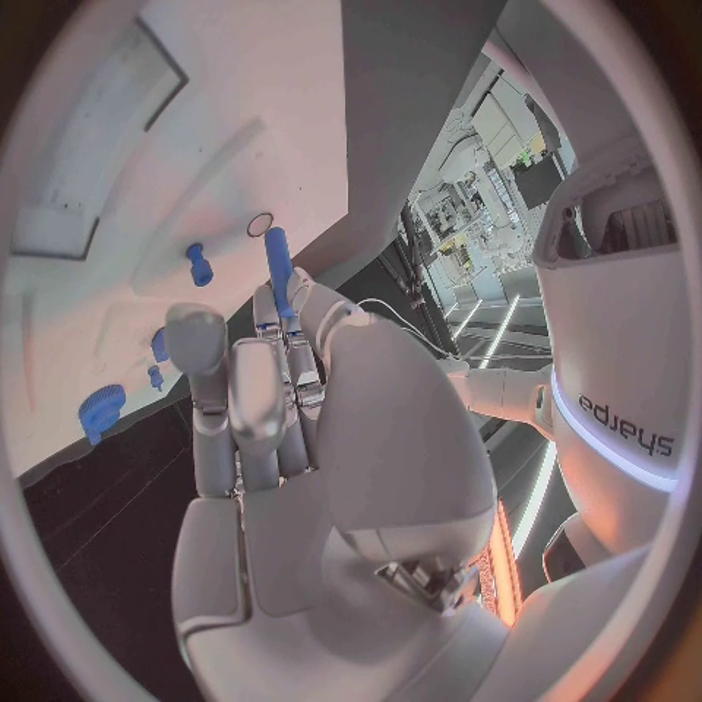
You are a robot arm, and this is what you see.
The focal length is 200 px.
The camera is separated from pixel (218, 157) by 7 centimeters.
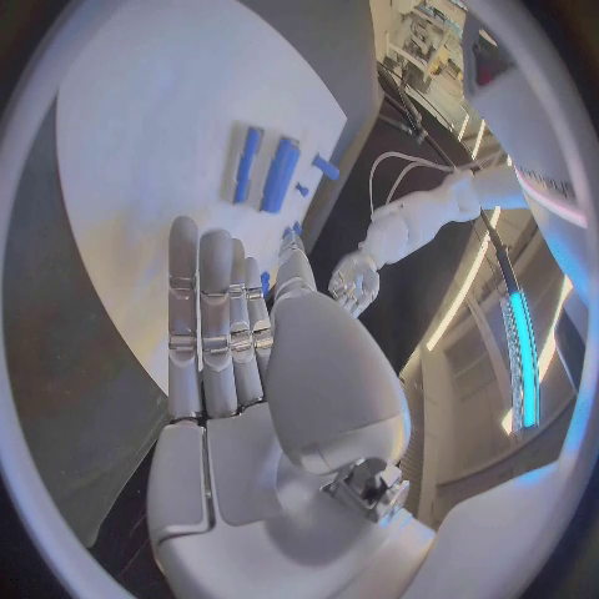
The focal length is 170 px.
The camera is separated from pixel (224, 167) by 11 centimeters.
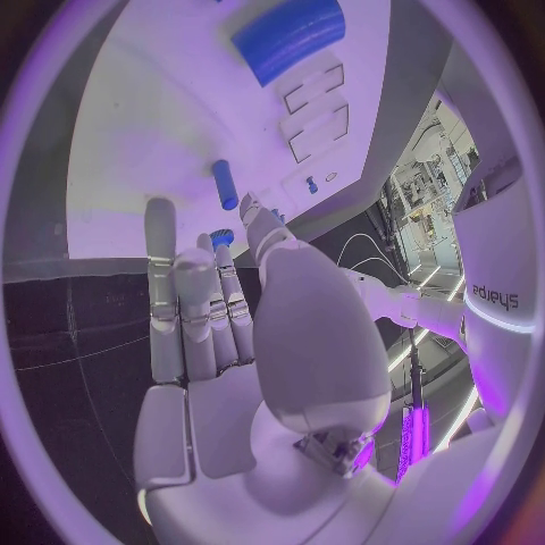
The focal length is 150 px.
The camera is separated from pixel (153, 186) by 12 centimeters.
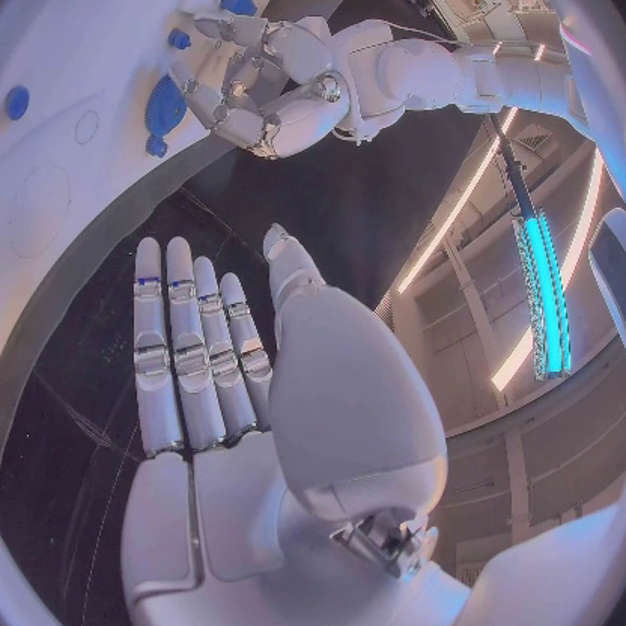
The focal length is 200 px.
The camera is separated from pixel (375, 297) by 132 centimeters.
